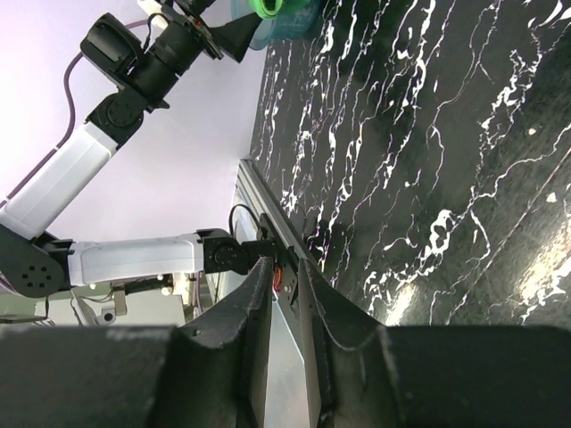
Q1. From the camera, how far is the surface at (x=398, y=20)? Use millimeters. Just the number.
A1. 358

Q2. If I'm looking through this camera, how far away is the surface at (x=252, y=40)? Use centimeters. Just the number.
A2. 52.4

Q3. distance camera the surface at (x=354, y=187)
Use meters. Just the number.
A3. 0.439

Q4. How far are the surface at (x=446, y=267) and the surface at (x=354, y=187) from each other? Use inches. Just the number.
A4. 6.3

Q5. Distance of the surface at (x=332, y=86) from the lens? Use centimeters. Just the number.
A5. 47.7

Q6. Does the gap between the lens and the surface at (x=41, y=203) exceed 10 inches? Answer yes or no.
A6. yes

